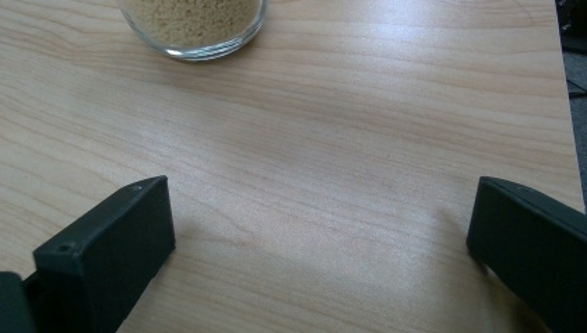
What's the range from the camera to the spot at (394, 104)? I need it in m. Use a full sentence.
The spot at (394, 104) appears at a camera distance of 0.120 m.
If you measured from the camera, how much farther would the spot at (508, 79) be than the spot at (425, 262)? I need it in m. Use a full sentence.
Measured from the camera, the spot at (508, 79) sits behind the spot at (425, 262) by 0.033 m.
Would the spot at (350, 165) be more than 0.2 m from the camera in this shot? (Y/N)
N
From the viewpoint of this shot, is the spot at (334, 77) under 0.2 m away? (Y/N)
Y
What's the spatial distance between the spot at (334, 77) and the spot at (347, 59)? I need it in m. Use a full sentence.
The spot at (334, 77) and the spot at (347, 59) are 0.012 m apart.
Give me the range from the camera to the spot at (347, 59). I need it in m. Use a full sentence.
By my estimate, the spot at (347, 59) is 0.131 m from the camera.
What's the depth to the spot at (322, 21)? I need it in m. Use a full sentence.
The z-distance from the camera to the spot at (322, 21) is 0.143 m.
